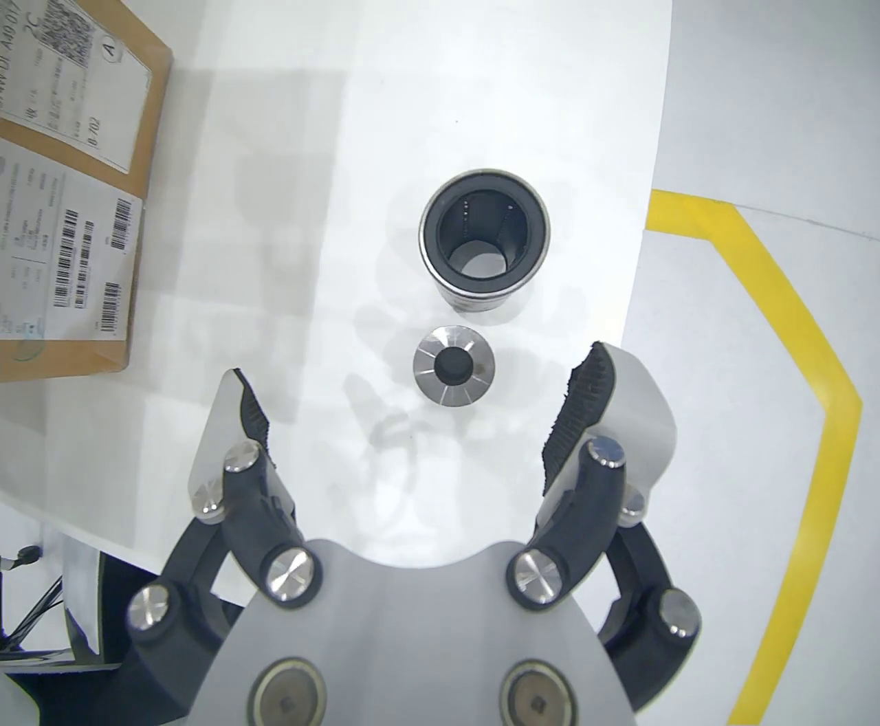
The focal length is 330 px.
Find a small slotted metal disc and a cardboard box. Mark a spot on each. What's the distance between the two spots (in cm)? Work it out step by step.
Small slotted metal disc: at (454, 361), depth: about 14.9 cm
Cardboard box: at (105, 129), depth: about 17.8 cm
Difference in the image plane: about 24.7 cm
Depth difference = 17.8 - 14.9 = 2.9 cm
Total distance = sqrt(difference in the image plane^2 + depth difference^2) = sqrt(24.7^2 + 2.9^2) = 24.9 cm
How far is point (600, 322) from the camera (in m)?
0.183
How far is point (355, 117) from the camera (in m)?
0.199
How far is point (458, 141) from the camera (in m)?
0.190
